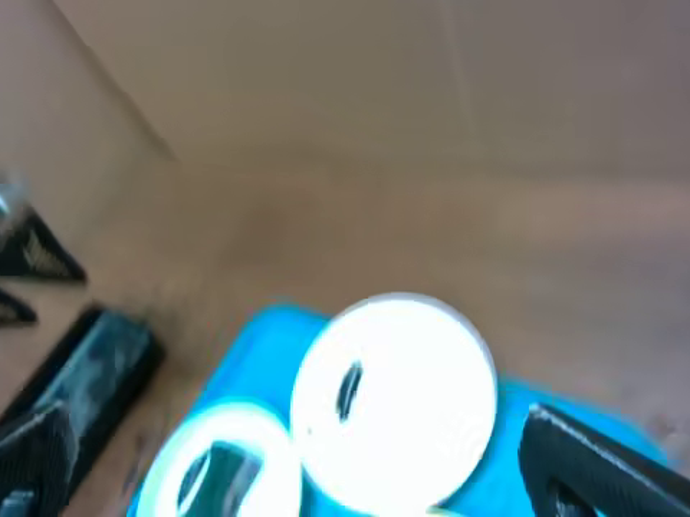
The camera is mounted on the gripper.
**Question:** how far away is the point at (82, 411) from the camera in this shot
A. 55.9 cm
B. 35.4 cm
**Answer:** A

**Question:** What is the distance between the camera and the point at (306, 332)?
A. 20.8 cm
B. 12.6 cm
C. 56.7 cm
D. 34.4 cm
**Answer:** C

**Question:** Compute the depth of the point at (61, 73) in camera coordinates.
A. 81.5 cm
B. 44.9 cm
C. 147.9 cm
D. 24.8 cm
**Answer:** A

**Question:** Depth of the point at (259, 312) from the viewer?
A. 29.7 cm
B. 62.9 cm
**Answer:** B

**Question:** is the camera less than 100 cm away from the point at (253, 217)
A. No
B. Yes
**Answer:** B

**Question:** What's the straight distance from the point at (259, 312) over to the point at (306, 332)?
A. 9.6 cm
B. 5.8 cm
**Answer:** A

